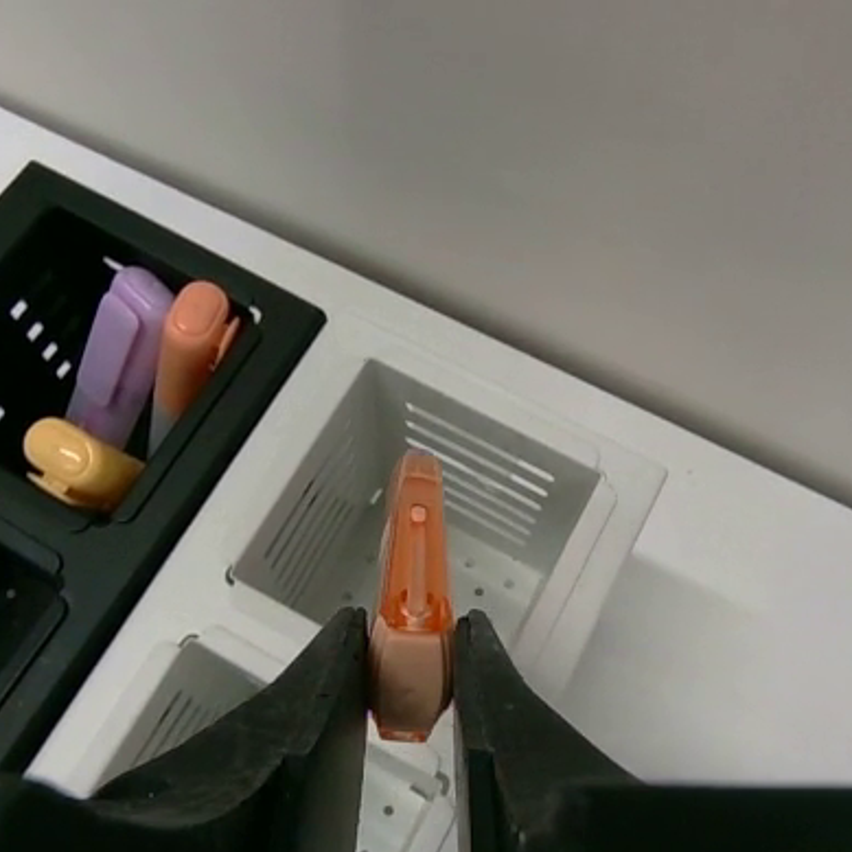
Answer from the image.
[INFO] the yellow marker at pixel 82,469 real-world length: 28 millimeters.
[INFO] object width the yellow marker at pixel 82,469: 19 millimeters.
[INFO] measured depth of the purple marker at pixel 114,377: 264 millimeters.
[INFO] the orange marker at pixel 412,680 camera range: 128 millimeters.
[INFO] viewer distance to the yellow marker at pixel 82,469: 223 millimeters.
